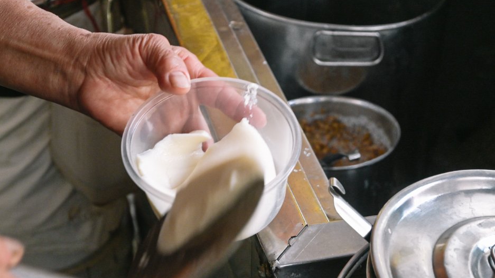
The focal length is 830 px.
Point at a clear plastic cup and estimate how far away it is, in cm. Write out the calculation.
Pixel: (218, 121)
Edges: (128, 122), (299, 145)
Span in pixels = sqrt((299 - 128)^2 + (145 - 122)^2) = 173 px
Physical span: about 12.7 cm
Depth = focal length * physical span / span in pixels = 830 * 12.7 / 173 = 60.9 cm
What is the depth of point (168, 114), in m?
0.620
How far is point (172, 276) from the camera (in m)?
0.509
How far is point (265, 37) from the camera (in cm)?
75.3
